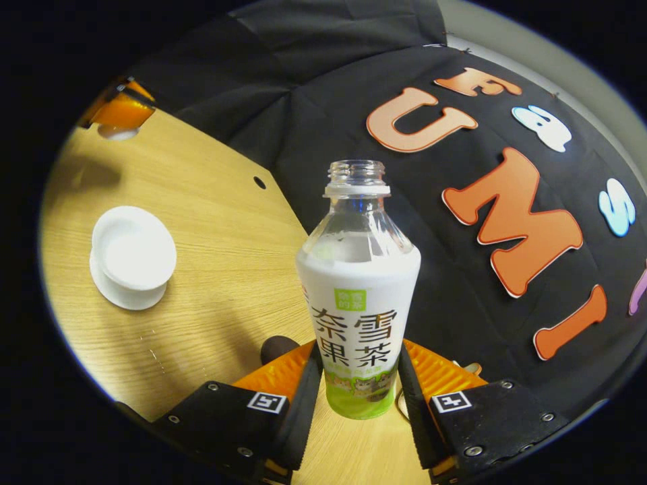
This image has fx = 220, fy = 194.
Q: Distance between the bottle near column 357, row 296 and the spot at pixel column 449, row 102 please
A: approx 79.4 centimetres
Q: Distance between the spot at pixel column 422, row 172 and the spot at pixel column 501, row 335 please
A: approx 54.7 centimetres
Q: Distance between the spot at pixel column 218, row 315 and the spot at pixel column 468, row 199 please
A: approx 59.0 centimetres
